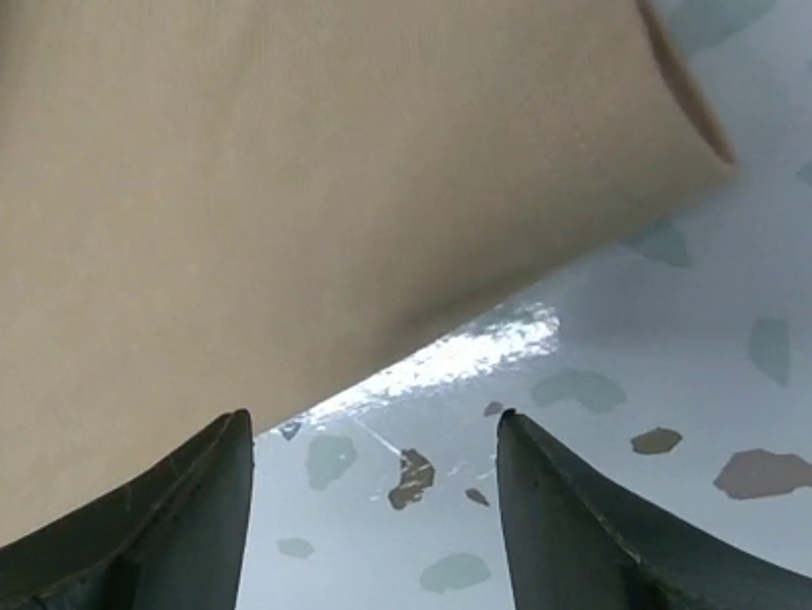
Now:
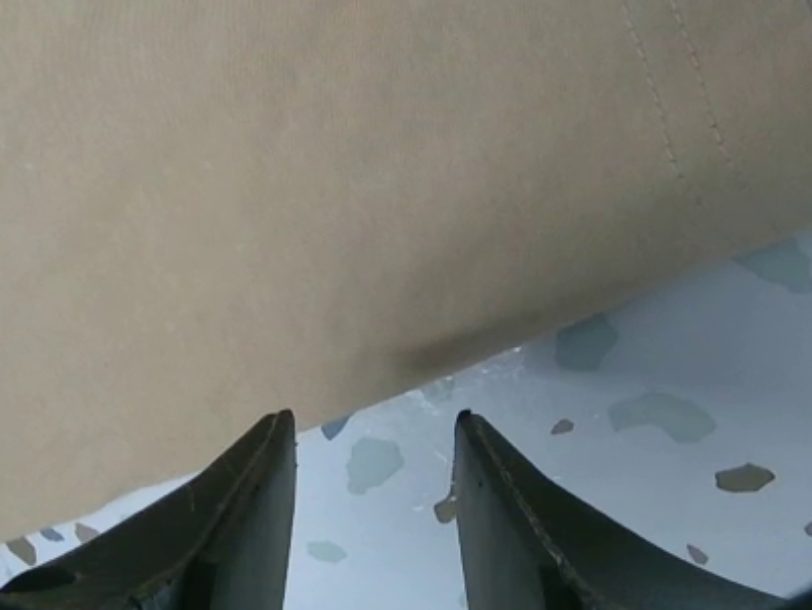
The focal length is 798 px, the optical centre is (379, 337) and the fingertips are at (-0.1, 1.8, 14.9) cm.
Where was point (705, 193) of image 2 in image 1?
[576, 185]
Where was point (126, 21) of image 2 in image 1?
[75, 73]
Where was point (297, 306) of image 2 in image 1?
[247, 316]
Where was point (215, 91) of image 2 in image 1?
[158, 130]
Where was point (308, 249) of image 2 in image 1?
[252, 263]
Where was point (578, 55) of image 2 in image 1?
[463, 74]
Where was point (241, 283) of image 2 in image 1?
[195, 300]
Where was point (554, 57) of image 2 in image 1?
[445, 77]
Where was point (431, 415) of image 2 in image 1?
[375, 408]
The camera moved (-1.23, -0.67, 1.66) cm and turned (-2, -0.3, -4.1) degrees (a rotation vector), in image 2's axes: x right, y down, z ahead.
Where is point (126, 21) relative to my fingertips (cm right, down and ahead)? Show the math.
In image 1: (75, 73)
Lens distortion: small
Without the rotation = (75, 73) rotated by (2, 0.3, 4.1) degrees = (97, 21)
Shift in x = 97 - 126 = -29 px
Pixels from centre = 97 - 379 = -282 px
Depth = (focal length * move right - pixels from centre * move ahead) / shift = (798 * (-1.23) - (-282) * 1.66) / (-29) = (-981.54 - (-468.12)) / (-29) = -513.42 / (-29) = 17.7 cm
Right of the camera = (x - centre x) * depth / focal length = (126 - 379) * 17.7 / 798 = -5.6 cm
Down from the camera = (y - centre y) * depth / focal length = (21 - 337) * 17.7 / 798 = -7.0 cm
From the fingertips = (right, down, depth) - fingertips = (-5.6, -7.0, 17.7) - (-0.1, 1.8, 14.9) = (-5.5, -8.8, 2.8) cm
Between the fingers? no
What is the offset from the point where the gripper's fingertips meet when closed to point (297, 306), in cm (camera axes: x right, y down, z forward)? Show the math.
In image 1: (247, 316)
Lens distortion: small
Without the rotation = (247, 316) rotated by (2, 0.3, 4.1) degrees = (254, 279)
Shift in x = 254 - 297 = -43 px
Pixels from centre = 254 - 379 = -125 px
Depth = (focal length * move right - pixels from centre * move ahead) / shift = (798 * (-1.23) - (-125) * 1.66) / (-43) = (-981.54 - (-207.5)) / (-43) = -774.04 / (-43) = 18.0 cm
Right of the camera = (x - centre x) * depth / focal length = (297 - 379) * 18.0 / 798 = -1.8 cm
Down from the camera = (y - centre y) * depth / focal length = (306 - 337) * 18.0 / 798 = -0.7 cm
From the fingertips = (right, down, depth) - fingertips = (-1.8, -0.7, 18.0) - (-0.1, 1.8, 14.9) = (-1.7, -2.5, 3.1) cm
Between the fingers? no
